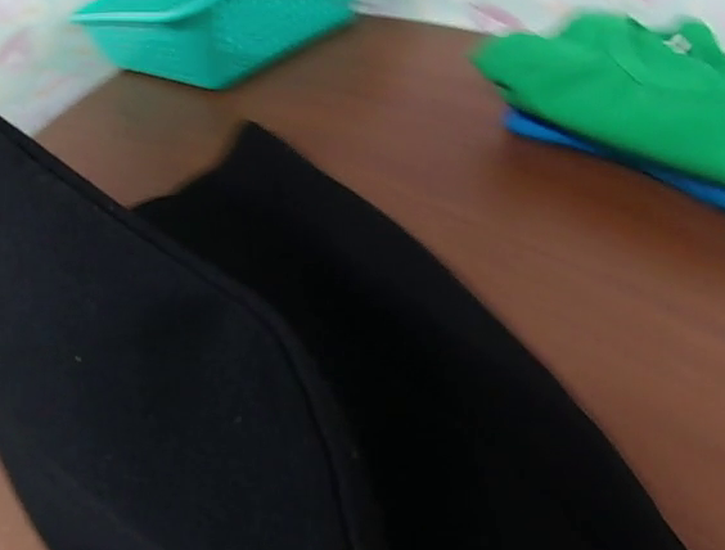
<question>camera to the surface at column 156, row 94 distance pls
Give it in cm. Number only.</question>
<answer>51.4</answer>
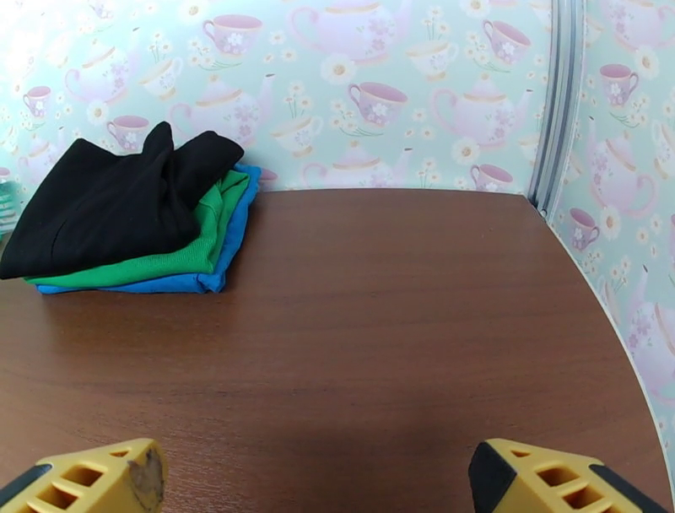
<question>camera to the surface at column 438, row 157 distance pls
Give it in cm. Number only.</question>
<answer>41.5</answer>
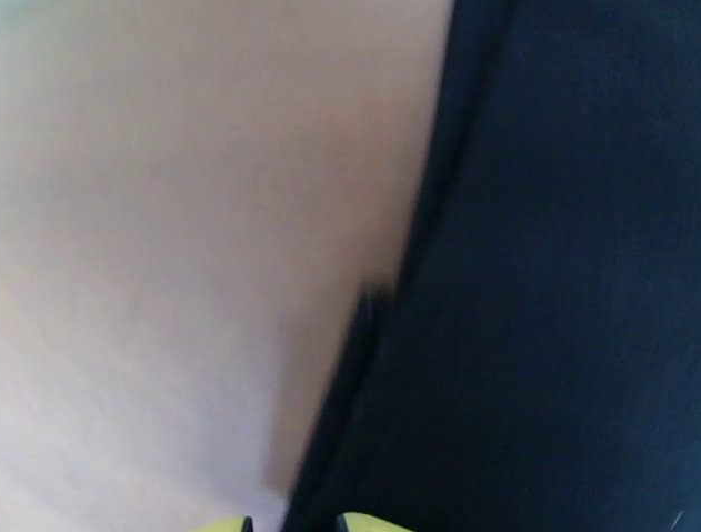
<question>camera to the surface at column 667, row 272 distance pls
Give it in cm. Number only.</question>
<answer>7.6</answer>
